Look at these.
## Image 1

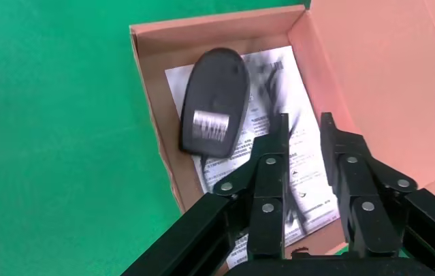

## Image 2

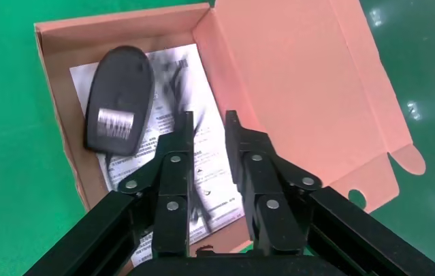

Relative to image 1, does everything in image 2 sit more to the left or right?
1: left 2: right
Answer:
1
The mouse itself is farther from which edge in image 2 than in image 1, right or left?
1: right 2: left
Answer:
1
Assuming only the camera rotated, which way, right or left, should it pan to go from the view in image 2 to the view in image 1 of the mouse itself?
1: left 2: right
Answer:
1
